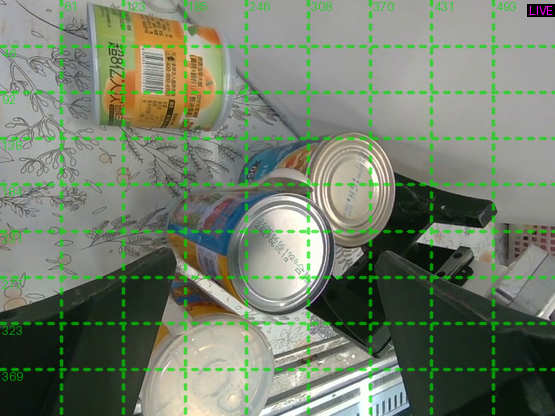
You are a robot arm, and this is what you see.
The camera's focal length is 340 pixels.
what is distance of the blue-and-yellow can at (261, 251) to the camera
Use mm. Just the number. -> 170
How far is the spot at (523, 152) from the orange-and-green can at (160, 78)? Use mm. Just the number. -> 227
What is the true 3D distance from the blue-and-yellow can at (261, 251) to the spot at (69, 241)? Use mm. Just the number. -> 166
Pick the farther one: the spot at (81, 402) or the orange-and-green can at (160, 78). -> orange-and-green can at (160, 78)
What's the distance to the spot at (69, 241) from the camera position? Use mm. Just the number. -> 248
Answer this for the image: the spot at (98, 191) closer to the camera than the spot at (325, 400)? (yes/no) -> yes
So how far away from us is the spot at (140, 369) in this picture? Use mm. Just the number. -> 116
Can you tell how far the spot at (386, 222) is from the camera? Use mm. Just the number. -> 257
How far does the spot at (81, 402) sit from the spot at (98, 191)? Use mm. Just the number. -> 204
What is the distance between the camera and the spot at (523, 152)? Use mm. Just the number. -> 202
